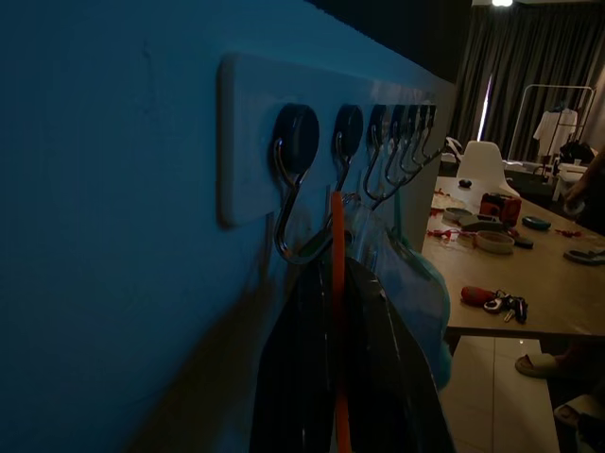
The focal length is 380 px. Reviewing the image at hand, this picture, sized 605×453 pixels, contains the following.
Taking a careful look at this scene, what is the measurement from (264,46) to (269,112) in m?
0.01

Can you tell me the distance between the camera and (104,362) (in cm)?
6.7

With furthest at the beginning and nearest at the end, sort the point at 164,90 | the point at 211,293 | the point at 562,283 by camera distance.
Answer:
the point at 562,283, the point at 211,293, the point at 164,90

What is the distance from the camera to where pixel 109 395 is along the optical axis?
7.0 centimetres

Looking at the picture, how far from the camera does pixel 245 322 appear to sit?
10.8 cm

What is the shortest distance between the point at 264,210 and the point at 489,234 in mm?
927

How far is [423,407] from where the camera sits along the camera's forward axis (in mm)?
65

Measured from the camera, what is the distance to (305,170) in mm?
103

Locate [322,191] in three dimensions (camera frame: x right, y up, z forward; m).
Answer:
(0.007, 0.014, 0.136)

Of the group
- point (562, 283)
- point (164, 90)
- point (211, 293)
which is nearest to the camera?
point (164, 90)

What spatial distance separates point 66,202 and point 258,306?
0.07 meters

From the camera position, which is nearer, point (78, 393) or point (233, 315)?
point (78, 393)

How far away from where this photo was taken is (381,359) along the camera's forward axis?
7.1 centimetres

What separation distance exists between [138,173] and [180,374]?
0.156 feet

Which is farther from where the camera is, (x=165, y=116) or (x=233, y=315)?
(x=233, y=315)

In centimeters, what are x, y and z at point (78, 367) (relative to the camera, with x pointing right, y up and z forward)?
(-3.8, -2.4, 6.4)

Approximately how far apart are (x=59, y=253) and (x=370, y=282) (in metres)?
0.06

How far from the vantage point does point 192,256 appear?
80 millimetres

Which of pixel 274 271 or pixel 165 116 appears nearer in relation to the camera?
pixel 165 116

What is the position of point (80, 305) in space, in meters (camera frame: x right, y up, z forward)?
(-0.037, -0.013, 0.061)

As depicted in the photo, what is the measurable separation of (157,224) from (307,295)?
0.04 meters

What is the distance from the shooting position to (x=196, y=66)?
0.07 m

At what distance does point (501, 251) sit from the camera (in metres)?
0.87
